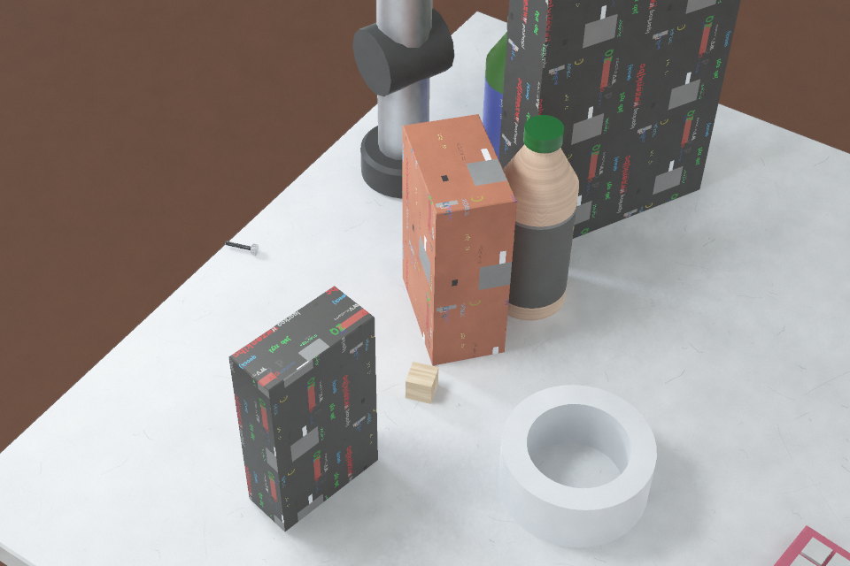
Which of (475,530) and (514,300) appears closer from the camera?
(475,530)

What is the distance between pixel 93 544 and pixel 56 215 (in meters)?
1.604

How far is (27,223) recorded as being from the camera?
246.3 centimetres

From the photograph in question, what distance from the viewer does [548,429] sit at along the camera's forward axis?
3.333 feet

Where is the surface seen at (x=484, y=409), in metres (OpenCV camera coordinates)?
(0.047, 0.100, 1.057)

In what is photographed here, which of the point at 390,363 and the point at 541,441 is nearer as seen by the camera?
the point at 541,441

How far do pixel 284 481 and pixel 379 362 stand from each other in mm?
181

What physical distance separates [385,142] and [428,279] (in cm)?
20.7

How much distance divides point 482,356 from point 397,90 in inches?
9.49

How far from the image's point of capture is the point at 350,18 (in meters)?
2.916

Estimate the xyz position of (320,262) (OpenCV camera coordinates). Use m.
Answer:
(-0.091, -0.018, 1.167)

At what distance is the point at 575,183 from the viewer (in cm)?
104.4

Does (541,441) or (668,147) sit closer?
(541,441)

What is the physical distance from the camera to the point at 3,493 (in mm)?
997

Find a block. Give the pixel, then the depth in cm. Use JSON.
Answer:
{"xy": [421, 382], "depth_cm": 104.8}

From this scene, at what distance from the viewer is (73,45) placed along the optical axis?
2.837 meters

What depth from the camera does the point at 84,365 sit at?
223.0cm

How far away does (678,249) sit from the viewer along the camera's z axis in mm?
1183
